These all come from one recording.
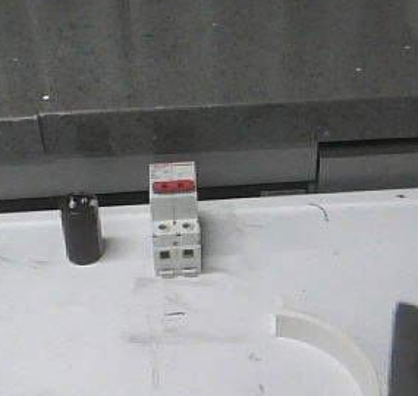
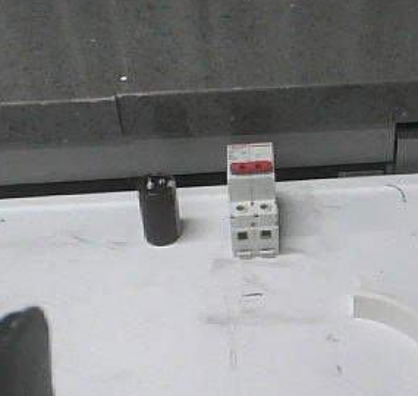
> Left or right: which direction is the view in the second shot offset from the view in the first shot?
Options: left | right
left
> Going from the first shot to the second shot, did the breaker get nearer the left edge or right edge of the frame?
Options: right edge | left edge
right edge
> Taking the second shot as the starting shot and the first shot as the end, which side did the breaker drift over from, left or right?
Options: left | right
right
